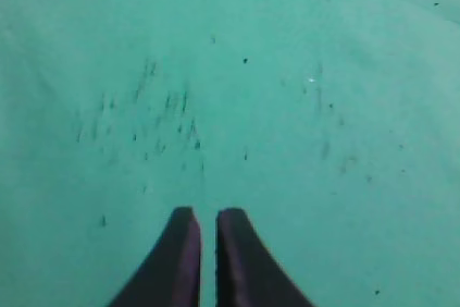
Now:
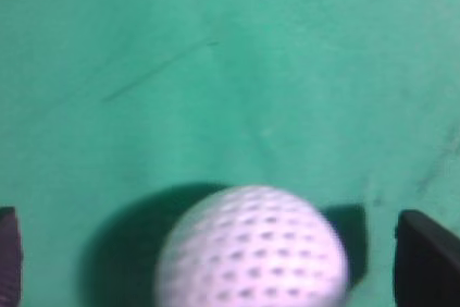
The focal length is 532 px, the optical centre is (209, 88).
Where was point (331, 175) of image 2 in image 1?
[83, 94]
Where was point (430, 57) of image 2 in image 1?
[129, 26]
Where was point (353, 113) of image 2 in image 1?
[92, 58]
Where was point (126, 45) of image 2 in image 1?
out of view
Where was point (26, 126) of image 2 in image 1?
out of view
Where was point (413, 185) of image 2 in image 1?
[130, 95]
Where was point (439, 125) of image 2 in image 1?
[139, 61]
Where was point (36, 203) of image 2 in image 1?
out of view
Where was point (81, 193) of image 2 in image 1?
out of view
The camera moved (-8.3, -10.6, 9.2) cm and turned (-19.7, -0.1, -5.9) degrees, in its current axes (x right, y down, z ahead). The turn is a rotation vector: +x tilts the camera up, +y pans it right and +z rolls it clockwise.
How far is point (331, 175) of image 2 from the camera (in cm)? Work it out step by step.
Match in image 1: (83, 94)
Lens distortion: small
Corrected for the turn = (83, 94) rotated by (19.7, 0.1, 5.9) degrees = (86, -110)
Disparity in y = -110 − 175 = -285 px
Pixels from centre = -110 − 88 = -198 px
Depth = (focal length × move down − pixels from centre × move ahead) ÷ disparity = (532 × (-10.6) − (-198) × 9.2) ÷ (-285) = (-5639.2 − (-1821.6)) ÷ (-285) = -3817.6 ÷ (-285) = 13.4 cm
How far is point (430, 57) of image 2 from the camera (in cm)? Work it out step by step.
Match in image 1: (129, 26)
Lens distortion: small
Corrected for the turn = (129, 26) rotated by (19.7, 0.1, 5.9) degrees = (139, -184)
Disparity in x = 139 − 430 = -291 px
Pixels from centre = 139 − 209 = -70 px
Depth = (focal length × move right − pixels from centre × move ahead) ÷ disparity = (532 × (-8.3) − (-70) × 9.2) ÷ (-291) = (-4415.6 − (-644)) ÷ (-291) = -3771.6 ÷ (-291) = 13.0 cm
